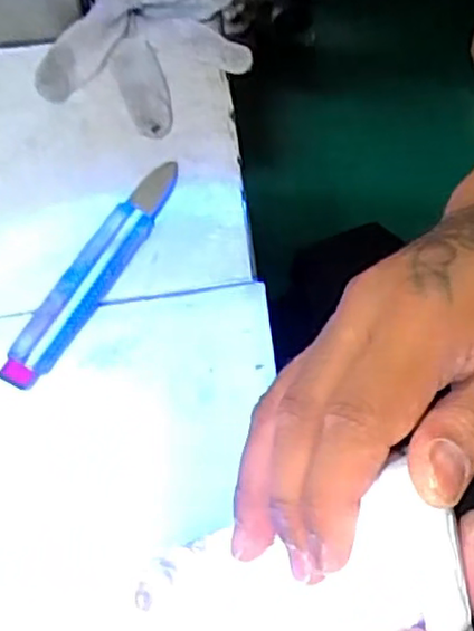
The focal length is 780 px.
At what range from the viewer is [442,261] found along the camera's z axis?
252 millimetres

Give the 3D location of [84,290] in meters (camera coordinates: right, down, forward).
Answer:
(-0.088, -0.014, 0.468)

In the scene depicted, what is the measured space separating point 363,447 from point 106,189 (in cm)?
33.0

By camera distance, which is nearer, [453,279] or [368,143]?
[453,279]

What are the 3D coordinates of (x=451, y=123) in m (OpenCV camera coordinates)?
(0.390, -0.348, 1.395)

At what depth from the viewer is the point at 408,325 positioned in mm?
235

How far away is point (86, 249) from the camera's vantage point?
0.480m

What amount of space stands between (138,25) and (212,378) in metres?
0.257

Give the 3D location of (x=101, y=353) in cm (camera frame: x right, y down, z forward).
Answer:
(-7.8, 2.3, 46.4)

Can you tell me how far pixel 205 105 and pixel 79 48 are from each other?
0.088 m

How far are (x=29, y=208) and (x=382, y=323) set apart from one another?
0.324 m

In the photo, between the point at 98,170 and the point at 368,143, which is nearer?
the point at 98,170

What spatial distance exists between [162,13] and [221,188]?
0.134 metres

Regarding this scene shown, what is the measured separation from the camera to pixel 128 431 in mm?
444

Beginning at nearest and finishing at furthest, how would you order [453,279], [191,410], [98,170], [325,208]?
[453,279] < [191,410] < [98,170] < [325,208]

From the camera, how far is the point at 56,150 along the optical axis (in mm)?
523

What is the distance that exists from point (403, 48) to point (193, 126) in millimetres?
1035

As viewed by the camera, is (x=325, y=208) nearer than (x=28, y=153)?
No

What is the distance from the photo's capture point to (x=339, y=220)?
1330mm

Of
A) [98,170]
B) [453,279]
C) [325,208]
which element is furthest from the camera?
[325,208]

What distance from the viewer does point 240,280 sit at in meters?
0.480

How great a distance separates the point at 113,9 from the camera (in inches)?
20.62

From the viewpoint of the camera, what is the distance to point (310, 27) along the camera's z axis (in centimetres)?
140.2
